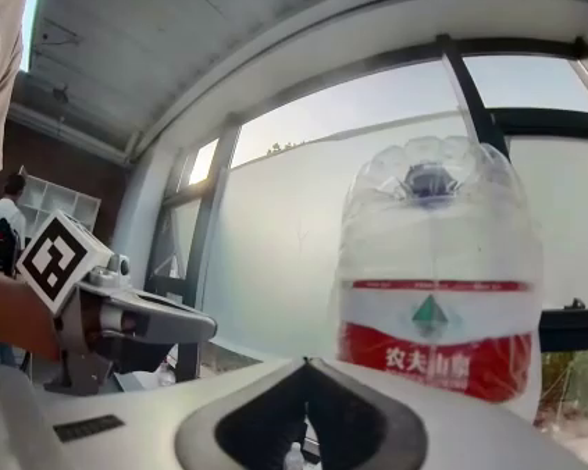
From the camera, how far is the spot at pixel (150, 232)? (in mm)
Approximately 1982 millimeters.
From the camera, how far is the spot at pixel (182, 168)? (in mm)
Approximately 2252 millimeters.
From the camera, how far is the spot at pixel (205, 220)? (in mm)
Approximately 1519 millimeters.
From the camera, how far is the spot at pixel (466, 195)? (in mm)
Approximately 144 millimeters.
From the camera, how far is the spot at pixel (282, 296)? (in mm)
Approximately 1029 millimeters.
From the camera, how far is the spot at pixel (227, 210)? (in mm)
Approximately 1510 millimeters.
